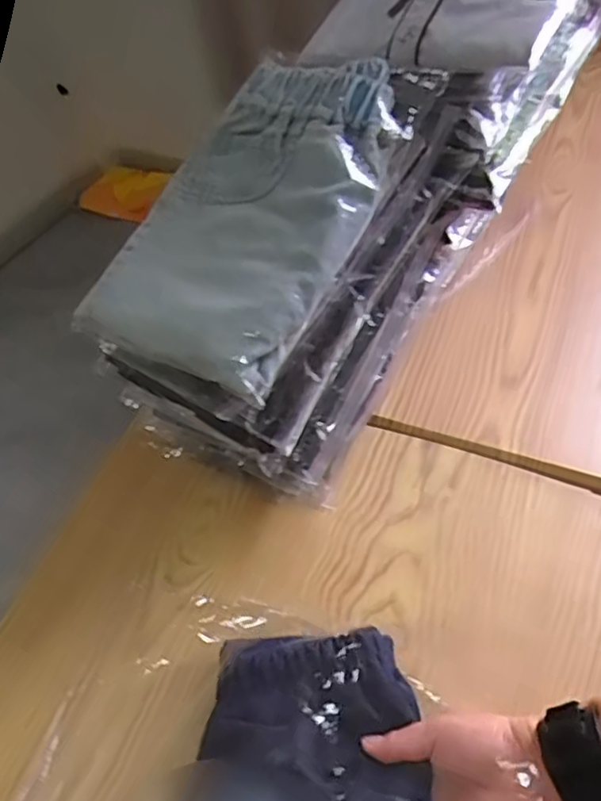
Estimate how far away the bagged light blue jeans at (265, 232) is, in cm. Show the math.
Endpoints: (377, 58), (191, 375)
True span ≈ 28.1 cm
Span in pixels = sqrt((377 - 191)^2 + (375 - 58)^2) = 368 px
Focal length ≈ 630 px
Distance = focal length * true span / span in pixels = 630 * 28.1 / 368 = 48.1 cm
